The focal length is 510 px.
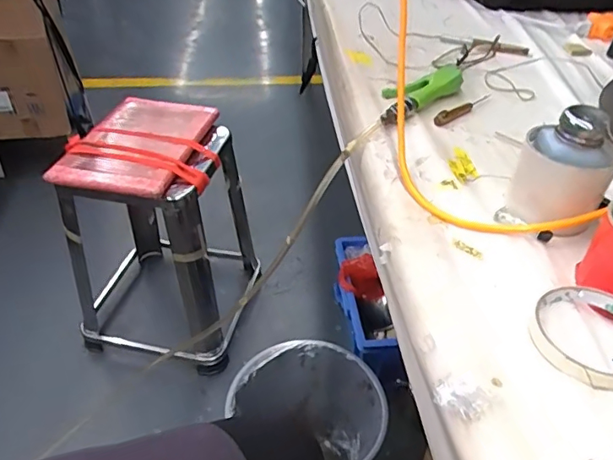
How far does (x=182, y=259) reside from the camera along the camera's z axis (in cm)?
107.1

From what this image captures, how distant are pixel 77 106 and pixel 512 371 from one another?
7.134ft

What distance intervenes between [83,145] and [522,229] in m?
0.921

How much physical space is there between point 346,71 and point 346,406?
636mm

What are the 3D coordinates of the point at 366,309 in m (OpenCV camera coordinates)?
(0.141, 0.187, 1.197)

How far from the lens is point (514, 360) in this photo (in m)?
0.349

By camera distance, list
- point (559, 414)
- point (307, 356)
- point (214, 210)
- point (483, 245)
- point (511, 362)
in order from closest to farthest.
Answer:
point (559, 414) → point (511, 362) → point (483, 245) → point (307, 356) → point (214, 210)

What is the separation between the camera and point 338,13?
3.371 feet

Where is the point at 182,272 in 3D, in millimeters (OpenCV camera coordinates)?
(-296, 102, 1224)

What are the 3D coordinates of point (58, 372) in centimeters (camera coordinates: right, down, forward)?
(-65.3, 37.5, 134.6)

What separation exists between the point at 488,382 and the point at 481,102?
0.450m

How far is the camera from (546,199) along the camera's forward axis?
46.3 centimetres

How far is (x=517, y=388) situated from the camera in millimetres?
332

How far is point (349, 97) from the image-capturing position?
71.2 centimetres

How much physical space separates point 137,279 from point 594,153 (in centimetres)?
131.0

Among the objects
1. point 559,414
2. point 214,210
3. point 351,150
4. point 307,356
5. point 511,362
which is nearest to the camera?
point 559,414

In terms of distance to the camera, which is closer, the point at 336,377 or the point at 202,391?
the point at 336,377

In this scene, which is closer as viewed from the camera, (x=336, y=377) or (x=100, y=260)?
(x=336, y=377)

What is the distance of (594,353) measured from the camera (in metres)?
0.359

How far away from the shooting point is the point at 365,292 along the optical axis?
126.6cm

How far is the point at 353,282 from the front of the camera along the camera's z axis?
124.8cm

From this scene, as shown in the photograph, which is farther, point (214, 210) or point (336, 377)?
point (214, 210)

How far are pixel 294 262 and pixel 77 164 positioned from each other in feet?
2.449
